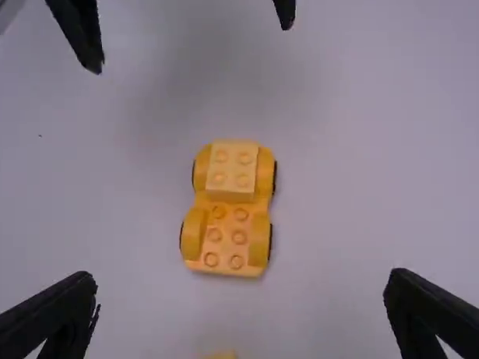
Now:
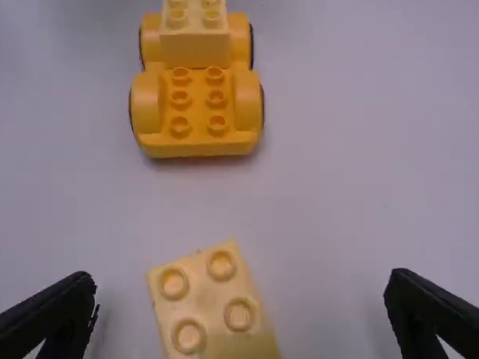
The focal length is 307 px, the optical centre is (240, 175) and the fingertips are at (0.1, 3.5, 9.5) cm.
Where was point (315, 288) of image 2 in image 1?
out of view
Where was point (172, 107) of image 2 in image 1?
[208, 240]
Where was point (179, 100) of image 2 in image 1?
[213, 235]
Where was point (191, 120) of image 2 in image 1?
[219, 253]
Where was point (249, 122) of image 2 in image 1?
[257, 261]
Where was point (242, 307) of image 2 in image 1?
out of view
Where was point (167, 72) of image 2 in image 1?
[209, 205]
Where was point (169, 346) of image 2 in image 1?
out of view
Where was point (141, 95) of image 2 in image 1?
[188, 230]
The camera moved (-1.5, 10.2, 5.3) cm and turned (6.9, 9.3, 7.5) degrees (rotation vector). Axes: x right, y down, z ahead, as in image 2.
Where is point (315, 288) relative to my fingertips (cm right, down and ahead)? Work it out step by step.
In image 1: out of view, so can't triangulate
Depth ≈ 12.1 cm
Right of the camera = (x − centre x) × depth / focal length = (315 − 240) × 12.1 / 307 = 3.0 cm
Down from the camera = (y − centre y) × depth / focal length = (288 − 175) × 12.1 / 307 = 4.5 cm
From the fingertips = (right, down, depth) − fingertips = (3.0, 4.5, 12.1) − (0.1, 3.5, 9.5) = (2.9, 1.0, 2.6) cm
Would closing now pinch that exact spot? no
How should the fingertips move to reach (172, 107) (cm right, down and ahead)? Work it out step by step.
In image 1: (208, 240)
Lens distortion: small
Corrected for the turn = (208, 240) rotated by (-6.9, -9.3, -7.5) degrees = (166, 290)
Disparity in y = 290 − 107 = 183 px
Pixels from centre = 290 − 175 = 115 px
Depth = (focal length × move down − pixels from centre × move ahead) / disparity = (307 × 10.2 − 115 × 5.3) / 183 = (3131.4 − 609.5) / 183 = 2521.9 / 183 = 13.8 cm
Right of the camera = (x − centre x) × depth / focal length = (172 − 240) × 13.8 / 307 = -3.1 cm
Down from the camera = (y − centre y) × depth / focal length = (107 − 175) × 13.8 / 307 = -3.1 cm
From the fingertips = (right, down, depth) − fingertips = (-3.1, -3.1, 13.8) − (0.1, 3.5, 9.5) = (-3.2, -6.6, 4.3) cm
Would closing now pinch that exact spot? no
